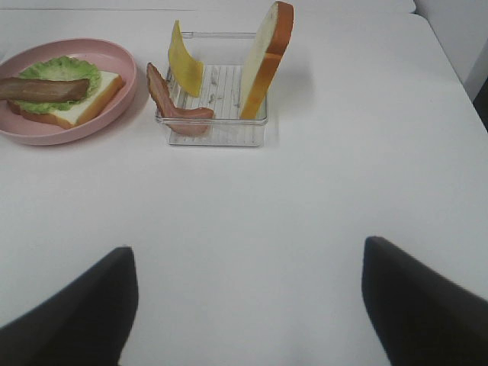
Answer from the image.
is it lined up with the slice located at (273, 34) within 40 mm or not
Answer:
No.
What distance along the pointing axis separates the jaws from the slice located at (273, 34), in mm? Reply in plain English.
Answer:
Projected onto the approach axis, the distance from the fingertips to the slice located at (273, 34) comes to 343 mm.
